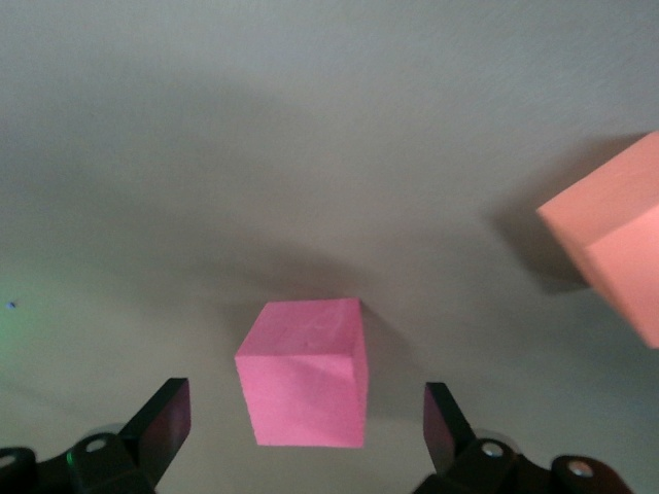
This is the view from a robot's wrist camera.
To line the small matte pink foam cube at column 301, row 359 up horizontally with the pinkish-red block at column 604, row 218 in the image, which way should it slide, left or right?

right

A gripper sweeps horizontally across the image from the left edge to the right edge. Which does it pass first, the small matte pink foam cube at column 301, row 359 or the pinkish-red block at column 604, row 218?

the small matte pink foam cube

